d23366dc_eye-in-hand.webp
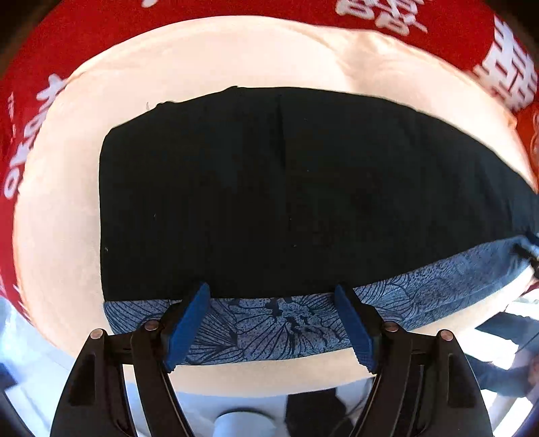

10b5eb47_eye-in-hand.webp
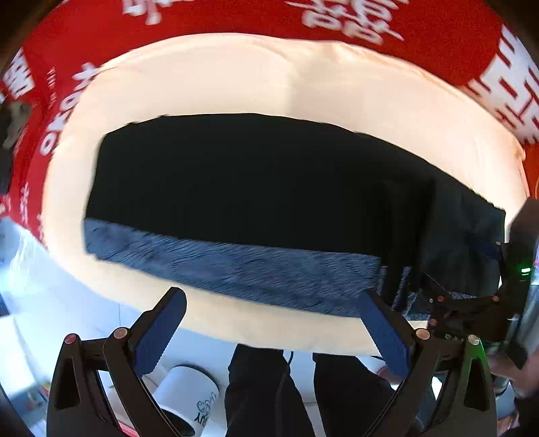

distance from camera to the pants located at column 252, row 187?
Depth: 201 mm.
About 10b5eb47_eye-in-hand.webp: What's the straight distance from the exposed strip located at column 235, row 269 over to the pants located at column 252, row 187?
I get 83 mm.
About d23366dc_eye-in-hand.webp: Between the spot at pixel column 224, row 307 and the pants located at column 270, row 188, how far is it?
93 mm
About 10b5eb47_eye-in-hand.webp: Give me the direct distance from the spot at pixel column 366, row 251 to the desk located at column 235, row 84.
Around 315 mm.
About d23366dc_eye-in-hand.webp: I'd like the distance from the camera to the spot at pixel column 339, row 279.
The depth is 145 mm.
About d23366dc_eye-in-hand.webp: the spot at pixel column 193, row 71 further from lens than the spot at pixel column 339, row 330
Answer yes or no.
yes
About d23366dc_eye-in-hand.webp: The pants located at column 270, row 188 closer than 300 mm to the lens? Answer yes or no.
yes
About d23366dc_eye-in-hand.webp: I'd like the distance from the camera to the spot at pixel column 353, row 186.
Looks like 156 mm.
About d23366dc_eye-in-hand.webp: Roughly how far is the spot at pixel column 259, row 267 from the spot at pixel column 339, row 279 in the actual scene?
It comes to 59 mm.
